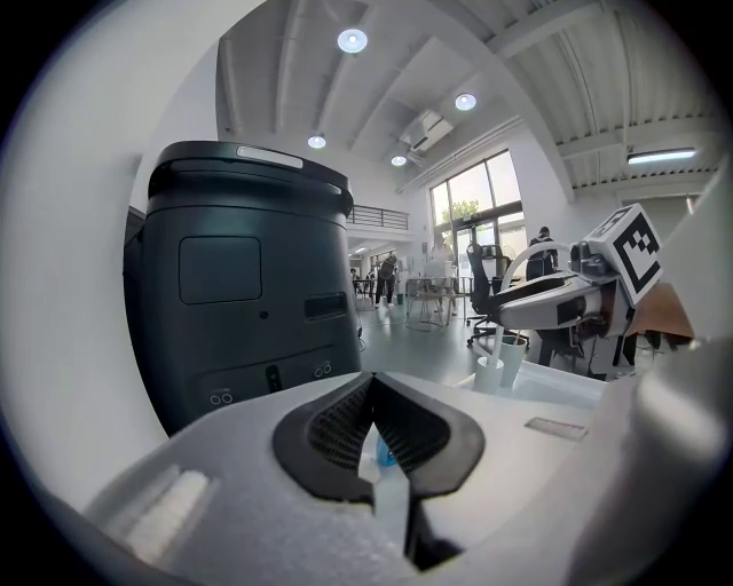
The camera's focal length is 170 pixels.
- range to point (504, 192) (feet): 12
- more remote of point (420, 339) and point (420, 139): point (420, 139)
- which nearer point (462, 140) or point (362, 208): point (462, 140)
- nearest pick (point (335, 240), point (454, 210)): point (335, 240)
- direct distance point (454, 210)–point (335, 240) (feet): 21
